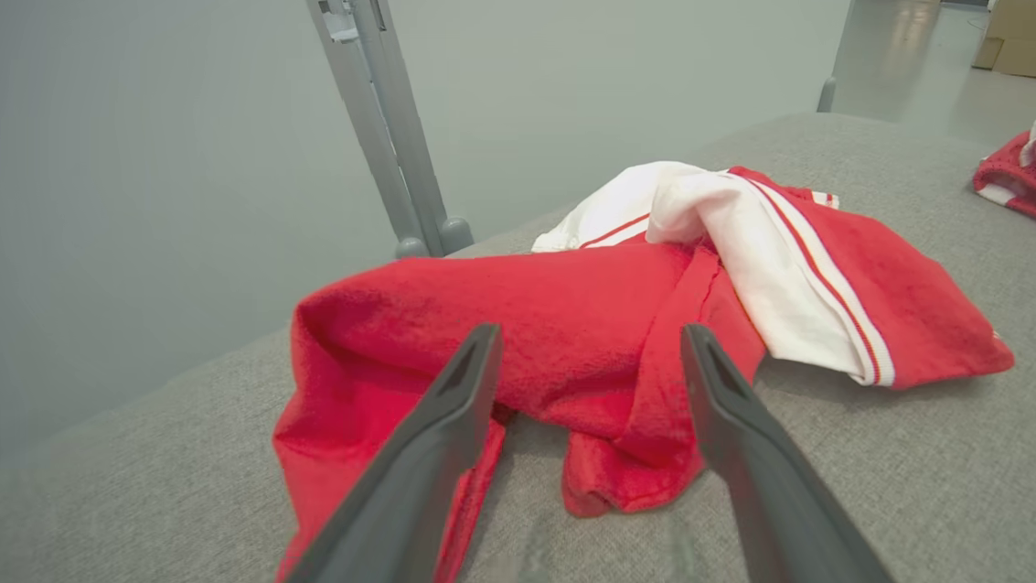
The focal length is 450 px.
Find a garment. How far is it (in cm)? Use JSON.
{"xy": [859, 309], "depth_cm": 18.6}
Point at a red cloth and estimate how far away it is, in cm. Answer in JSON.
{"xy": [591, 307], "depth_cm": 16.2}
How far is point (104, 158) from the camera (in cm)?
36.4
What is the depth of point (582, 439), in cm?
16.4
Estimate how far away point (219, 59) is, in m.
0.384
